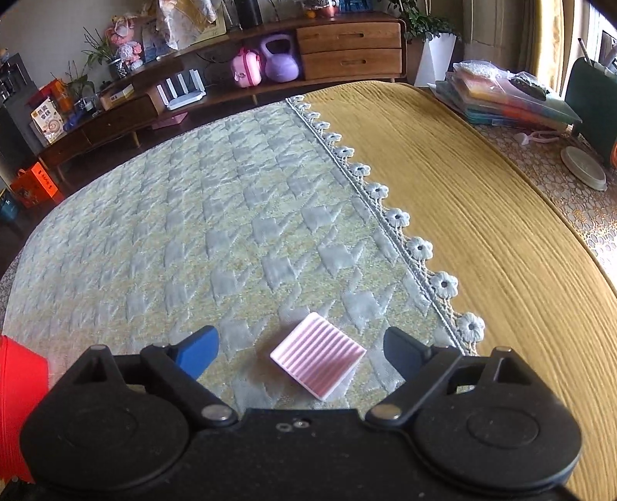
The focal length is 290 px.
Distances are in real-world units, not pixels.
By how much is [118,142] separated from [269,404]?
2156 mm

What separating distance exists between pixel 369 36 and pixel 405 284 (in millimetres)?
1372

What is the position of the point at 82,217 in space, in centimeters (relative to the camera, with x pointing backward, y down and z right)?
(-31.2, -6.5, -31.0)

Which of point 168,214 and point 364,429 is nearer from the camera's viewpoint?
point 364,429

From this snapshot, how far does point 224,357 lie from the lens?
7.05 inches

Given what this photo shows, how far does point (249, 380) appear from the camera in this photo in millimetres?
167

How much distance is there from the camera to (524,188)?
0.219 m

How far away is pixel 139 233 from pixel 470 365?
0.301 meters

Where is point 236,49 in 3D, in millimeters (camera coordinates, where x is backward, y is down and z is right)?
(-1297, -1245, -388)

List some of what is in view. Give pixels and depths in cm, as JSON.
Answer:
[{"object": "pink ridged block", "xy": [318, 360], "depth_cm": 16.0}, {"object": "quilted bench", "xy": [193, 231], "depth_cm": 25.2}]

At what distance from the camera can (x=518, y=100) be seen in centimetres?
25.4

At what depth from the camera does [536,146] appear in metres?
0.259

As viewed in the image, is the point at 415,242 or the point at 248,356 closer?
the point at 248,356

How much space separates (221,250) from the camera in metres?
0.232

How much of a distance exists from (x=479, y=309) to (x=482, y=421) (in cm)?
14.5

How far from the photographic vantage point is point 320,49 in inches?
42.47

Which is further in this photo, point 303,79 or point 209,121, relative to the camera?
point 209,121

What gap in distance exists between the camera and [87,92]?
131.6 cm
